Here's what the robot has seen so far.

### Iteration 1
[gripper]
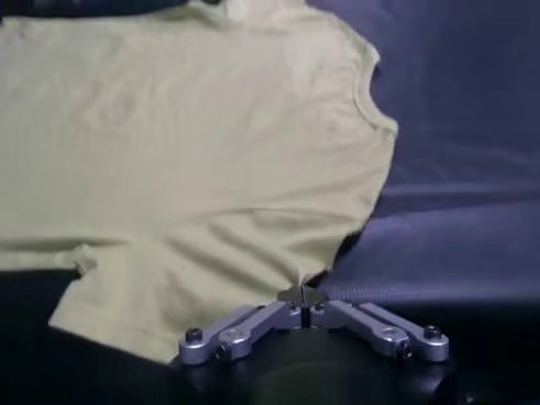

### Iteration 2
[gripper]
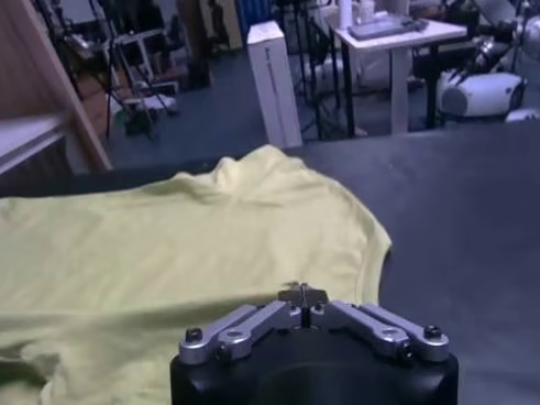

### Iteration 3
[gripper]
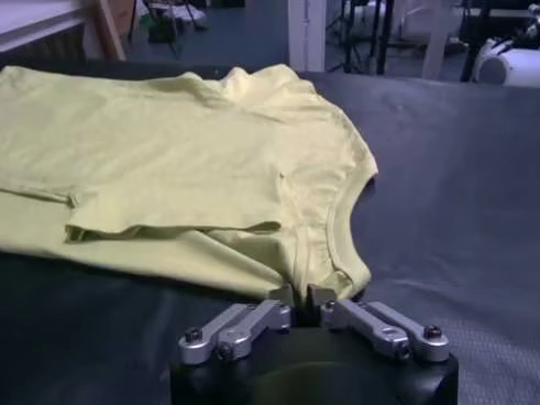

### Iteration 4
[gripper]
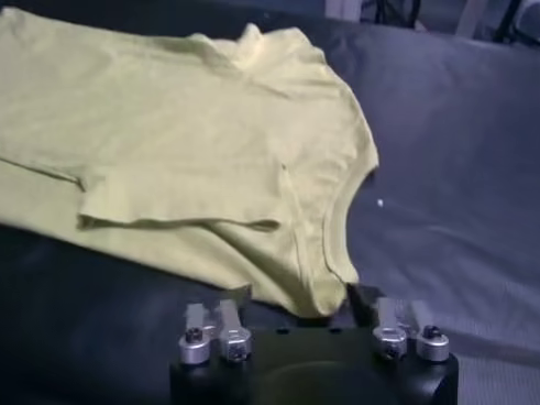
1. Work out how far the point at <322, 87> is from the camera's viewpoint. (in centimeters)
~45 cm
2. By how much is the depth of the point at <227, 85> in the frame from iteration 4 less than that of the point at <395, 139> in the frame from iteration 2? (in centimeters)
8 cm
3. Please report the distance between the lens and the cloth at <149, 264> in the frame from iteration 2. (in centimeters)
~38 cm
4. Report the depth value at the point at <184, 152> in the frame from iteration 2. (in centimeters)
~297 cm
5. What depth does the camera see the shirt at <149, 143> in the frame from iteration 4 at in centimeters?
~38 cm
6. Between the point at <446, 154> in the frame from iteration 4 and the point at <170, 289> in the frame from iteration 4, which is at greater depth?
The point at <446, 154> in the frame from iteration 4
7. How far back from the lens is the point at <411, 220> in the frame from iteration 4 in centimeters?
~32 cm
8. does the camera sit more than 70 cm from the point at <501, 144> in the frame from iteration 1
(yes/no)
No
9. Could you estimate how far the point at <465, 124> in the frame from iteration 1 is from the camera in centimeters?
~35 cm
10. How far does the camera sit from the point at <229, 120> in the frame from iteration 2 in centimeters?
~350 cm
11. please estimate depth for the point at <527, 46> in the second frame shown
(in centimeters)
~121 cm
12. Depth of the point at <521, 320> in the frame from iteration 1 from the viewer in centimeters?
~23 cm
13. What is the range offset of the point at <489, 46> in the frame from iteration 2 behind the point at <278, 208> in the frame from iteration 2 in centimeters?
~130 cm
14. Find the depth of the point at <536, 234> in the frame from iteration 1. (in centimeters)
~27 cm
